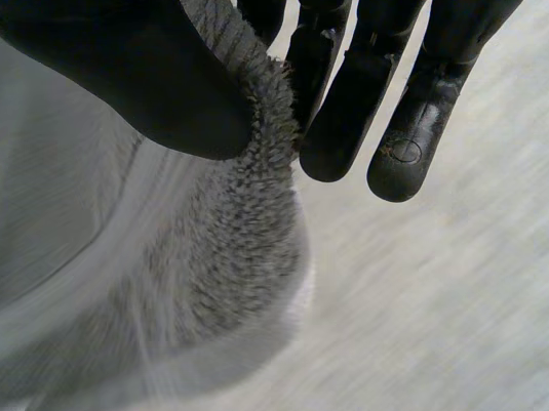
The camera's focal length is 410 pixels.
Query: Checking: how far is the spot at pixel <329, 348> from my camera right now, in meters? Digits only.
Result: 0.519
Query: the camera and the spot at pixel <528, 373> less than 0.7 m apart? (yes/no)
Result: Yes.
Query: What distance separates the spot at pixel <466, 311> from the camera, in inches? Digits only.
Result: 20.8
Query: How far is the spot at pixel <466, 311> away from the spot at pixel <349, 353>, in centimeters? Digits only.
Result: 16.1
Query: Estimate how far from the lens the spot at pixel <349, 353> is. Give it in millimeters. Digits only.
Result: 520
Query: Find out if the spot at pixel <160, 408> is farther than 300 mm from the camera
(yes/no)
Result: Yes.
